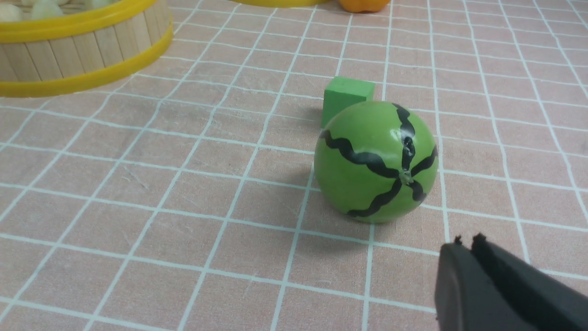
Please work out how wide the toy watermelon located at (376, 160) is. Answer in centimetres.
7.1
